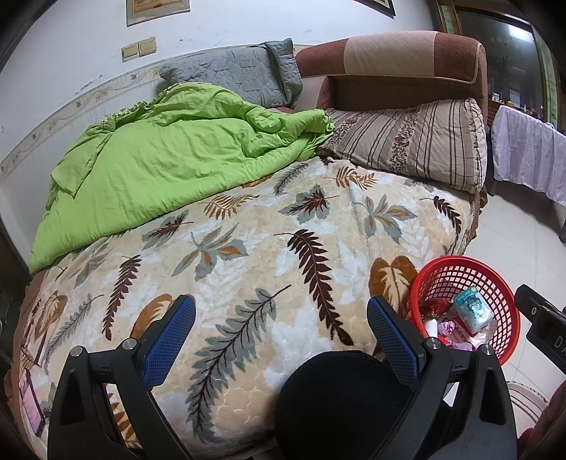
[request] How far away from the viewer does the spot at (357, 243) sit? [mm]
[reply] The range from the camera to the spot at (357, 243) is 359 mm.
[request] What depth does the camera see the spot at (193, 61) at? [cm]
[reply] Along the camera's viewing axis, the spot at (193, 61) is 65.4 cm out.
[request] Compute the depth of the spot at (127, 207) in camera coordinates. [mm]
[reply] In this image, the depth of the spot at (127, 207) is roughly 530 mm.
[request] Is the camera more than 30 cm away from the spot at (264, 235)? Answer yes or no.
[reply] Yes.
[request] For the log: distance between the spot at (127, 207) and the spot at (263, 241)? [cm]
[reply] Between the spot at (127, 207) and the spot at (263, 241), the distance is 45.4 cm.
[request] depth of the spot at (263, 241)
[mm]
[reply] The camera is separated from the spot at (263, 241) by 410 mm.
